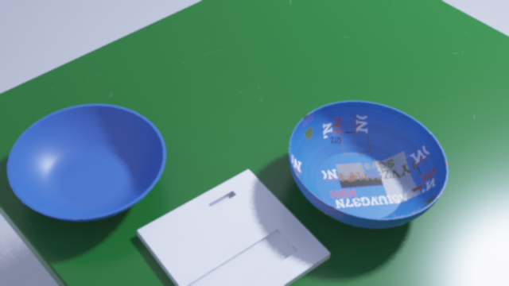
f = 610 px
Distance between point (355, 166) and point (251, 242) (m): 0.176 m
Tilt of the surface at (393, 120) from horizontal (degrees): 73°
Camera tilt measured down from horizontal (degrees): 47°
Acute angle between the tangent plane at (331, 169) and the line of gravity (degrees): 90°
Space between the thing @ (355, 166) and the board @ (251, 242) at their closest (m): 0.026 m
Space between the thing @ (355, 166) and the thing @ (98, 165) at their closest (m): 0.141 m
